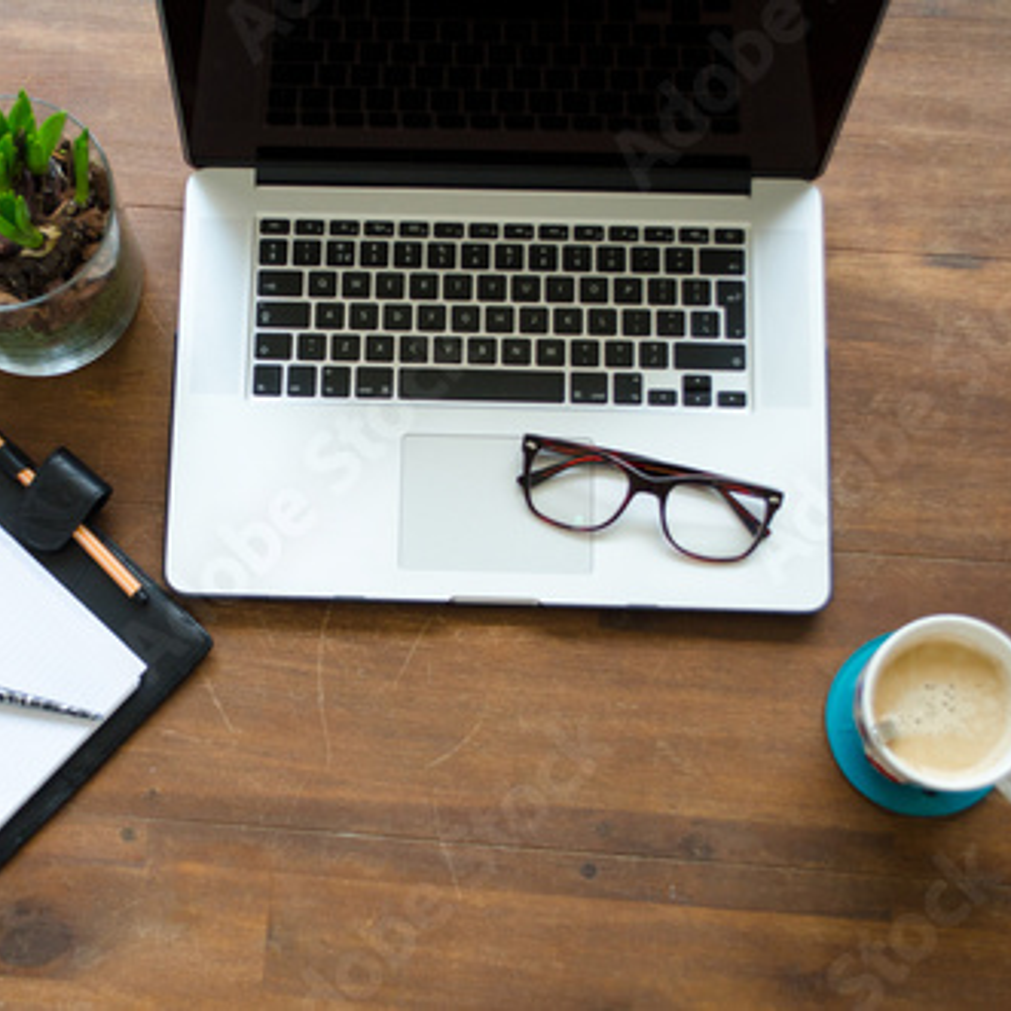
[request] What's the camera depth reading for the eyeglasses? Report lengths in metres.
[reply] 1.042 m
[request] What's the camera depth reading for the spot at pixel (389, 847)? Report lengths in metres.
[reply] 1.045 m
[request] What's the camera depth reading for the laptop keyboard? Report lengths in metres.
[reply] 1.062 m
[request] What's the camera depth reading for the laptop key near (481, 386)? Report lengths in metres.
[reply] 1.056 m
[request] What's the camera depth reading for the spot at pixel (658, 99)? Report lengths in metres.
[reply] 1.018 m
[request] What's the camera depth reading for the spot at pixel (532, 154)? Report lengths in metres.
[reply] 1.054 m
[request] For this image, determine the depth of the spot at pixel (450, 349). Report lengths in metres.
[reply] 1.059 m
